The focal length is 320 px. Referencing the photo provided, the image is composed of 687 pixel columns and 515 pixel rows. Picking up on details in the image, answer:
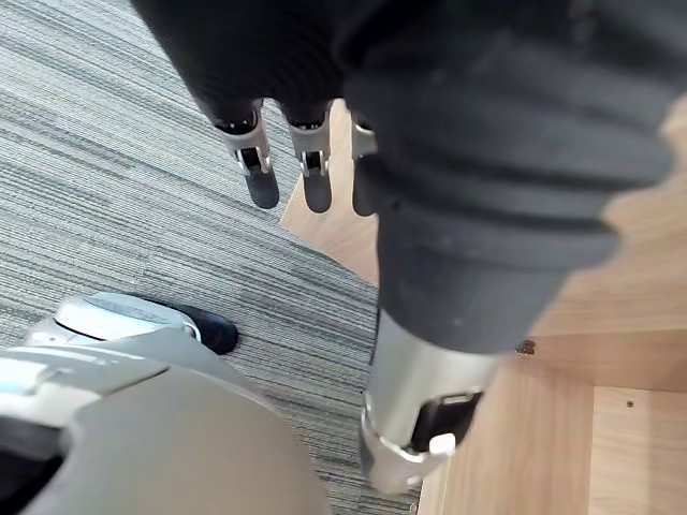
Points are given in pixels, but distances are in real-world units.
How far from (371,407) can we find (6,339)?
61.8 centimetres

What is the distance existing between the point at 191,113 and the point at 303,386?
55.5 centimetres

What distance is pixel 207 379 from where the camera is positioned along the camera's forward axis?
0.13m

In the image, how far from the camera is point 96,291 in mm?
505

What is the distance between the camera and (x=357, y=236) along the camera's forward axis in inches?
19.12

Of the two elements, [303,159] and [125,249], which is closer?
[303,159]

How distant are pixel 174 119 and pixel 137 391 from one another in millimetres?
652

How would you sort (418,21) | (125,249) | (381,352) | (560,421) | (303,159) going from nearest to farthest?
1. (418,21)
2. (381,352)
3. (303,159)
4. (125,249)
5. (560,421)

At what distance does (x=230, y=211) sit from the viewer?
0.61 m

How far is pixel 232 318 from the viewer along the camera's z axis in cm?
56.9

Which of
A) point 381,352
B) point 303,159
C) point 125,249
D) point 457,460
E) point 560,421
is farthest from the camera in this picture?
point 560,421

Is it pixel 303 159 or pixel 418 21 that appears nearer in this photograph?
pixel 418 21

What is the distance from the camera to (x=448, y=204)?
4.7cm

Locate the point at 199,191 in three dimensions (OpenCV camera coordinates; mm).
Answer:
(-283, -137, 596)

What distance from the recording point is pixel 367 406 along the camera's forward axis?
0.277 ft

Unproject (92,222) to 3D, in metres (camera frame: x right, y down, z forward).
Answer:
(-0.419, -0.070, 0.523)

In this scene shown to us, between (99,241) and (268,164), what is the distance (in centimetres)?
51.2

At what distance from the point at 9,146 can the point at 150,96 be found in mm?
231

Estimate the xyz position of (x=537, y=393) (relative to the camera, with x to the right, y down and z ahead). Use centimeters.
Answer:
(38.1, 26.3, 68.1)

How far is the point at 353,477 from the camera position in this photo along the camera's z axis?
0.58m

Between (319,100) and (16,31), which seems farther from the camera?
(16,31)

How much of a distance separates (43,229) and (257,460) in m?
0.60

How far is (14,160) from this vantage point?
19.72 inches
